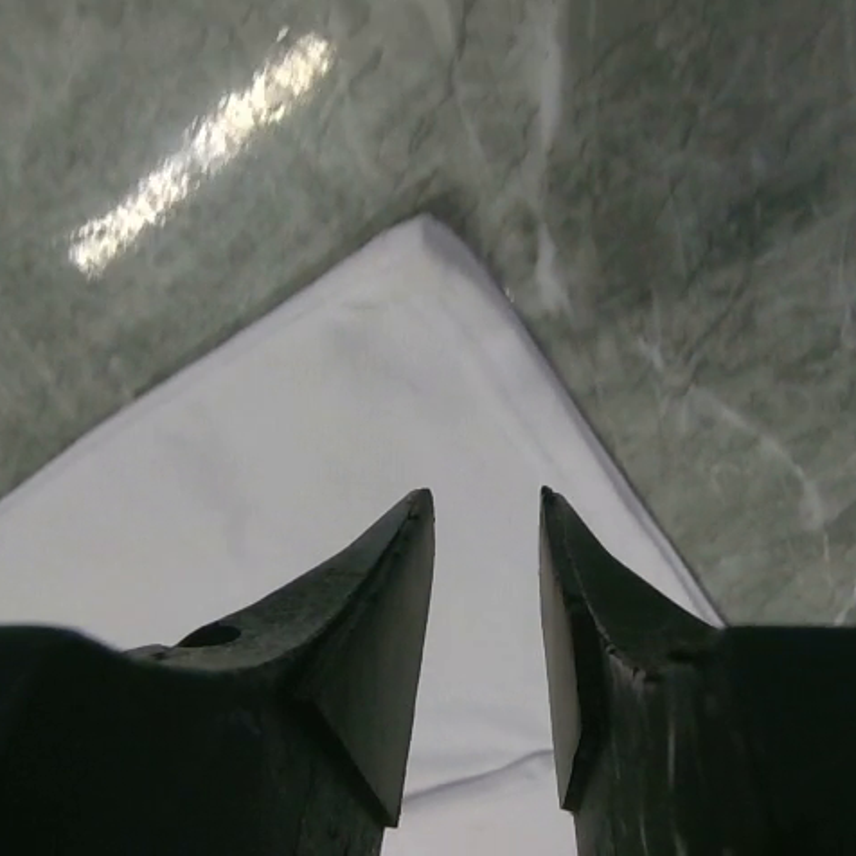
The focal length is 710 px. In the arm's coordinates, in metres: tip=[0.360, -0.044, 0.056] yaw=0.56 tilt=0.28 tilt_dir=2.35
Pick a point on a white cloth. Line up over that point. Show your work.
White cloth: at (396, 378)
Spot straight below the gripper: (501, 395)
Gap right in the image ≈ -0.027 m
Gap up in the image ≈ 0.005 m
Image right, in the arm's axes = (cos(yaw), sin(yaw)) = (cos(0.56), sin(0.56)) = (0.847, 0.531)
Image up, in the arm's axes = (-sin(yaw), cos(yaw)) = (-0.531, 0.847)
Move = gap right * image right + gap up * image up = -0.027 * (0.847, 0.531) + 0.005 * (-0.531, 0.847) = (-0.026, -0.010) m
Goal = tip + move = (0.360, -0.044) + (-0.026, -0.010) = (0.334, -0.054) m
Length of the move = sqrt((-0.026)^2 + (-0.010)^2) = 0.028 m
Lined up before the move (within 0.02 m)? 0.028 >= 0.02, so no
